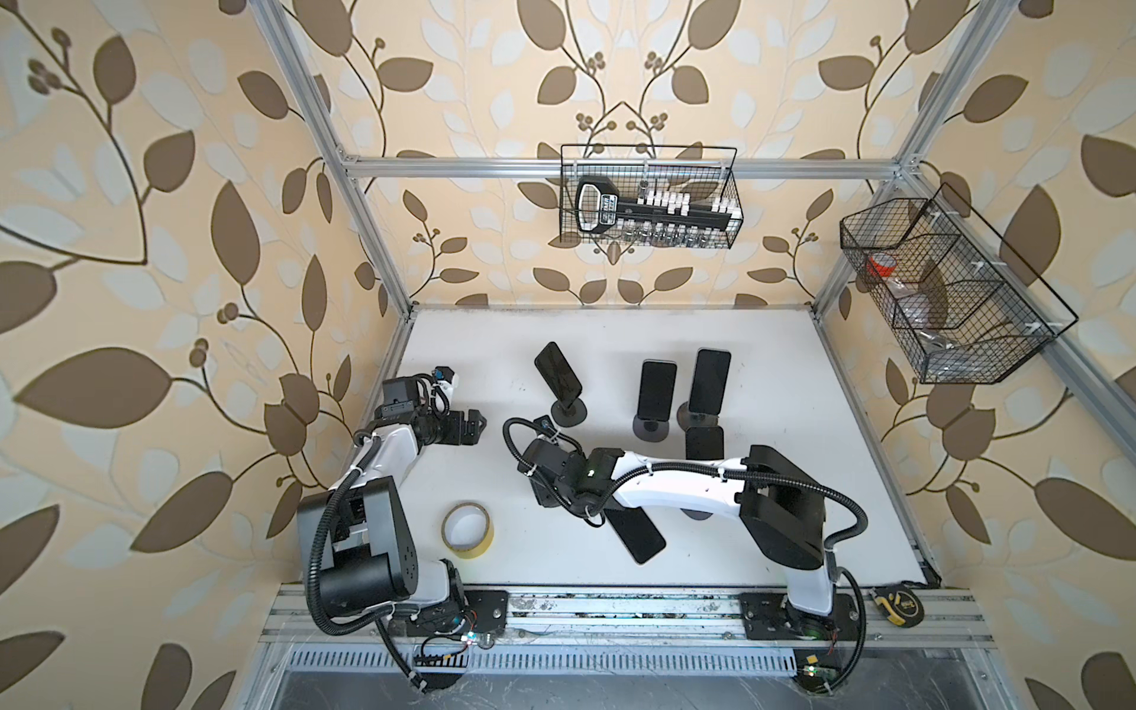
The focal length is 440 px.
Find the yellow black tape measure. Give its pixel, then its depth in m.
(902, 607), 0.737 m
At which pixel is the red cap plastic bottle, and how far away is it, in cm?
(878, 262), 88.4 cm
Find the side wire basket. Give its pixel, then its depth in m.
(965, 310), 0.743 m
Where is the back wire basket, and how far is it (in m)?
(668, 196), 0.825 m
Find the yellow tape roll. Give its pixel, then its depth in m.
(477, 551), 0.822 m
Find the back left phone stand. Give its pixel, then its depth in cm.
(570, 416), 101.7 cm
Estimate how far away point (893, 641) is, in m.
0.739
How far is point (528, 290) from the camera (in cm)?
121.5
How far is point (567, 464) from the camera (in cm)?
64.9
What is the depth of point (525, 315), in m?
1.218
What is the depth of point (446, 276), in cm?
118.3
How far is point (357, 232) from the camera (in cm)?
104.4
